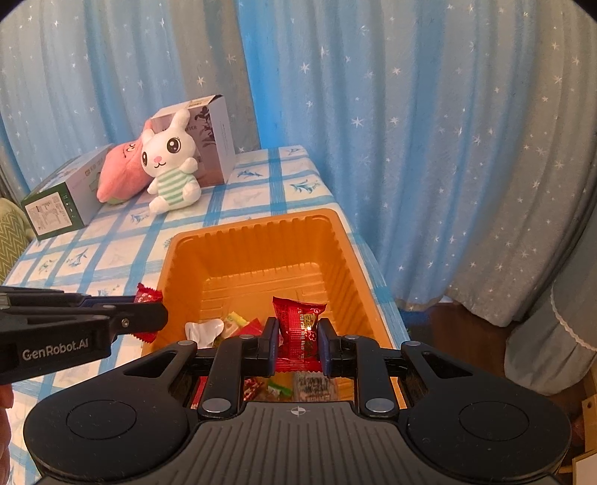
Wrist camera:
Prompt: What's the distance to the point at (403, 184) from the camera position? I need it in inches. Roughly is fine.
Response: 28

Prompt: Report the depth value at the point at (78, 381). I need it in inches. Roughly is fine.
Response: 10

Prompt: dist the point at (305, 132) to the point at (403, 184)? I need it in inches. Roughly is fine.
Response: 12

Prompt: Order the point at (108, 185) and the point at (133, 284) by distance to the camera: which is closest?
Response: point at (133, 284)

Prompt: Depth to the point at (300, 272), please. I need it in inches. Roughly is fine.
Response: 14

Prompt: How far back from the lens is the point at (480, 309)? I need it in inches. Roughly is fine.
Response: 42

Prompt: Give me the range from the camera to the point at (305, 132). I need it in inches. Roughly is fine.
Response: 28

